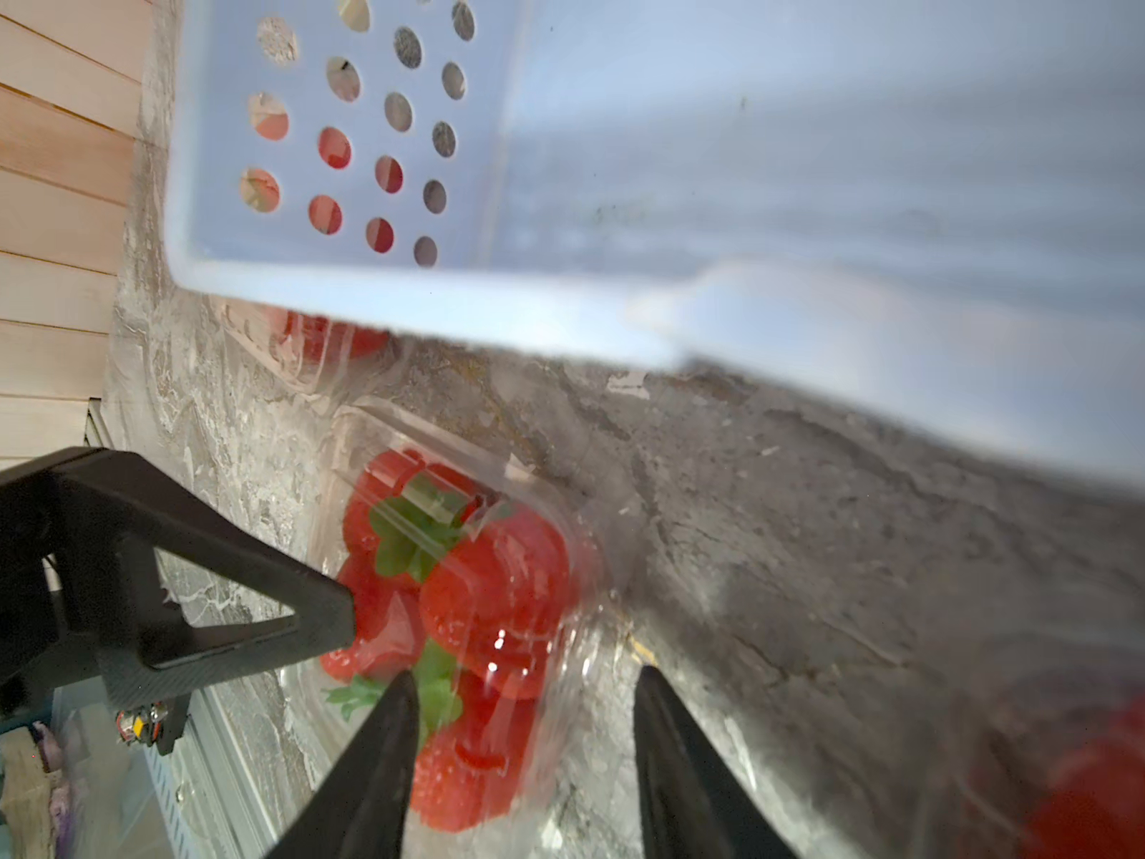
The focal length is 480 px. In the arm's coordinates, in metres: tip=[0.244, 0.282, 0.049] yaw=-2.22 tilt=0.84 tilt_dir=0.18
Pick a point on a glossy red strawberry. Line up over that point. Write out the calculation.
Glossy red strawberry: pixel (384, 651)
Spot straight below the gripper: (627, 642)
Offset right in the picture ≈ -0.047 m
Offset up in the picture ≈ -0.002 m
Picture right, in the arm's axes = (cos(yaw), sin(yaw)) = (cos(-2.22), sin(-2.22)) = (-0.605, -0.797)
Picture up, in the arm's axes = (-sin(yaw), cos(yaw)) = (0.797, -0.605)
Move = offset right × picture right + offset up × picture up = -0.047 × (-0.605, -0.797) + (-0.002) × (0.797, -0.605) = (0.027, 0.039) m
Goal = tip + move = (0.244, 0.282) + (0.027, 0.039) = (0.271, 0.321) m
Length of the move = √(0.027² + 0.039²) = 0.047 m
Lined up already (within 0.02 m)? 0.047 ≥ 0.02, so no
